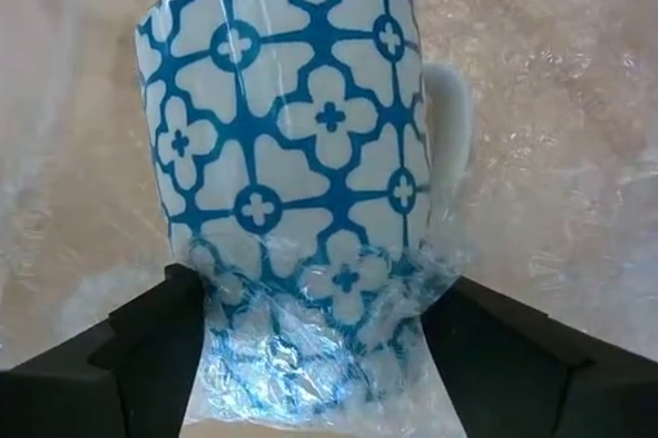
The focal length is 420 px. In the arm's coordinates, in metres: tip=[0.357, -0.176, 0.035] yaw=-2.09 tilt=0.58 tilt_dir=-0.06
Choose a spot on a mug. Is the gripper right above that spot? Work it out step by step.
Mug: pixel (307, 185)
Going straight down, the gripper lands at: (313, 282)
Error right in the picture ≈ 0.005 m
Error up in the picture ≈ 0.020 m
Picture right, in the arm's axes = (cos(yaw), sin(yaw)) = (cos(-2.09), sin(-2.09)) = (-0.496, -0.868)
Picture up, in the arm's axes = (-sin(yaw), cos(yaw)) = (0.868, -0.496)
Move = error right * picture right + error up * picture up = 0.005 * (-0.496, -0.868) + 0.020 * (0.868, -0.496) = (0.015, -0.014) m
Goal = tip + move = (0.357, -0.176) + (0.015, -0.014) = (0.372, -0.190) m
Distance to move = sqrt(0.015^2 + (-0.014)^2) = 0.021 m
Lined up (within 0.02 m)? 0.021 >= 0.02, so no
